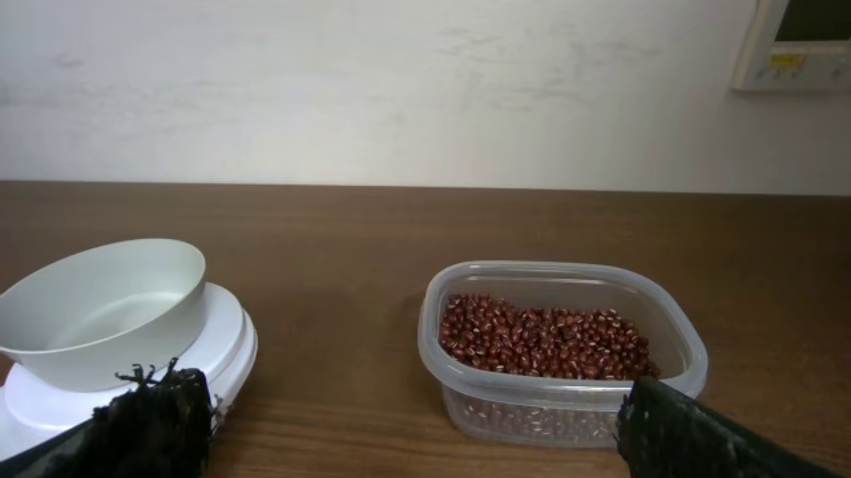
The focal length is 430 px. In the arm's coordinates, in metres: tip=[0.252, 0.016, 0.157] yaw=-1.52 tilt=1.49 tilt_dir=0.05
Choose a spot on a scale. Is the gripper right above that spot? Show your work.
Scale: at (43, 409)
Where the gripper would land: below the image
Error right in the image ~ -0.229 m
Error up in the image ~ 0.106 m
Image right, in the arm's axes = (cos(yaw), sin(yaw)) = (cos(-1.52), sin(-1.52)) = (0.051, -0.999)
Image up, in the arm's axes = (-sin(yaw), cos(yaw)) = (0.999, 0.051)
Move = error right * image right + error up * image up = -0.229 * (0.051, -0.999) + 0.106 * (0.999, 0.051) = (0.094, 0.234) m
Target = tip + move = (0.252, 0.016) + (0.094, 0.234) = (0.346, 0.250) m
Distance to move = sqrt(0.094**2 + 0.234**2) = 0.252 m
Lined up (within 0.02 m)? 0.252 >= 0.02, so no
